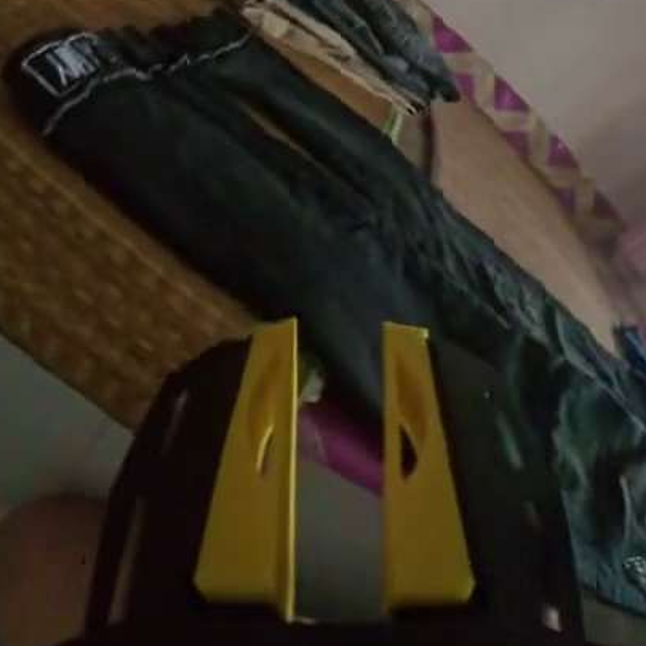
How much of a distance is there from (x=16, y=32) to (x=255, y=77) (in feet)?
0.838

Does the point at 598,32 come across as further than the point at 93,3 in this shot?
Yes

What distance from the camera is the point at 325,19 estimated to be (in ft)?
2.106

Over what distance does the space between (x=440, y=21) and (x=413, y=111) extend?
1.695 m

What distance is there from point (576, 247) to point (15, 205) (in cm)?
186.1

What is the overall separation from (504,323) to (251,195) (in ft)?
1.070

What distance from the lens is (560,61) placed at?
6.572 feet

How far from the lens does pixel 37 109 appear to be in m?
0.221

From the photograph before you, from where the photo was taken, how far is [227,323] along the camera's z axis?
0.261m

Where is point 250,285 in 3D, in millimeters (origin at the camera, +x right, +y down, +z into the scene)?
(-45, -23, 276)

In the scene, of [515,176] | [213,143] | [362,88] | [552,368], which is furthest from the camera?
[515,176]

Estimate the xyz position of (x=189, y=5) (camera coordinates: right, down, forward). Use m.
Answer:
(-0.179, -0.412, 0.494)

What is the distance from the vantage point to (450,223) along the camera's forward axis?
2.147 ft

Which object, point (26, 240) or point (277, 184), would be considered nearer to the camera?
point (26, 240)

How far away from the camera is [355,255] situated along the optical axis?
0.377 meters

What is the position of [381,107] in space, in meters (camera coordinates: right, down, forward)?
(0.100, -0.378, 0.740)

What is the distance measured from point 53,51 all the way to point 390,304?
31.3 cm

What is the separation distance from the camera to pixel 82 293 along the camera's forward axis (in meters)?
0.219

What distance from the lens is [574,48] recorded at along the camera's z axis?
6.340ft

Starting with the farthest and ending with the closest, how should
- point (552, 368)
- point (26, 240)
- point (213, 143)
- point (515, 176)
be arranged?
1. point (515, 176)
2. point (552, 368)
3. point (213, 143)
4. point (26, 240)

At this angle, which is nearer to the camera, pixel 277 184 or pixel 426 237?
pixel 277 184

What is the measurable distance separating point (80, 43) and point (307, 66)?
44.3 centimetres

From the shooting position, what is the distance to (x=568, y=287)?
105.9cm
